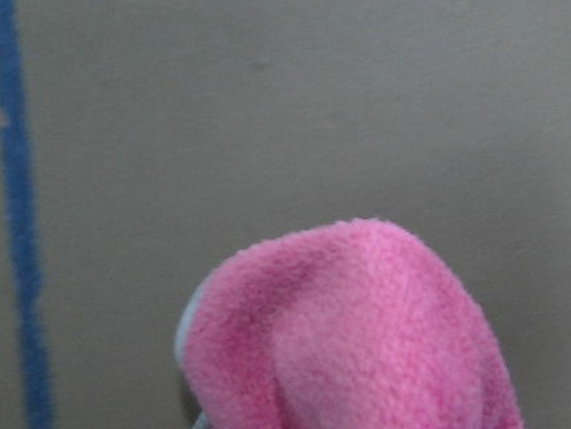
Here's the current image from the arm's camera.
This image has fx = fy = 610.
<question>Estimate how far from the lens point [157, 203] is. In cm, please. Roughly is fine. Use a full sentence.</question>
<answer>Point [157, 203] lies at roughly 19 cm from the camera.</answer>
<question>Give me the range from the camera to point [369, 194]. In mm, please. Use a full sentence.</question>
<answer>In this image, the depth of point [369, 194] is roughly 186 mm.</answer>
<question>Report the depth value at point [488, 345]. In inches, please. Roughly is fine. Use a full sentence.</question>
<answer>From where the picture was taken, point [488, 345] is about 6 in away.</answer>
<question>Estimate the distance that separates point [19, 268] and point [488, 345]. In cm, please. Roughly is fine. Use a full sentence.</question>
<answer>Point [19, 268] and point [488, 345] are 14 cm apart.</answer>
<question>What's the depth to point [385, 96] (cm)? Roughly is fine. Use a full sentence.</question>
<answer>Point [385, 96] lies at roughly 19 cm from the camera.</answer>
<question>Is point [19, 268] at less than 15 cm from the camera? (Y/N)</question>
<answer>N</answer>
